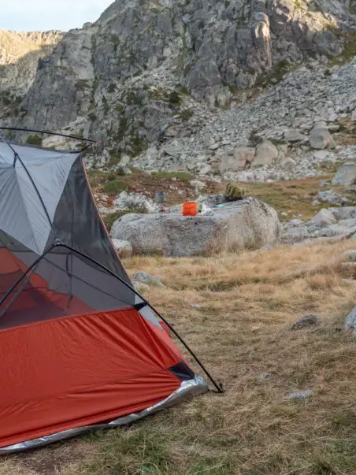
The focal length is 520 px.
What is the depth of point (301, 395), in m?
5.363
